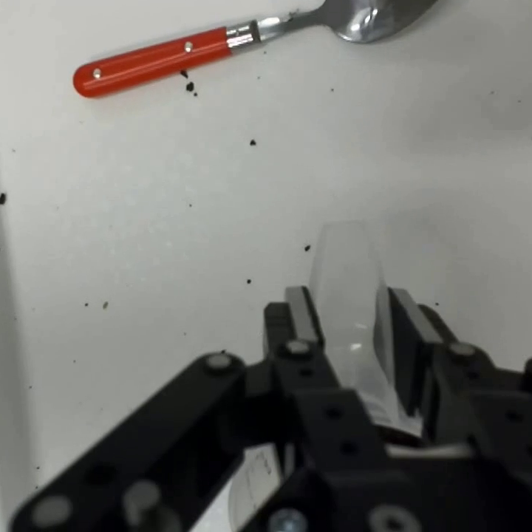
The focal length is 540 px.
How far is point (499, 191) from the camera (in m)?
0.25
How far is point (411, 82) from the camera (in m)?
0.25
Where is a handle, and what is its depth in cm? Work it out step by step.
Location: (124, 71)
Edges: (75, 85), (228, 41)
Size in the image = sqrt((228 - 75)**2 + (85 - 41)**2) = 159 px
Physical size ~ 8.3 cm
Depth = focal length * physical size / size in the image = 540 * 8.3 / 159 = 28.2 cm
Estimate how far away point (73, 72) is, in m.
0.29
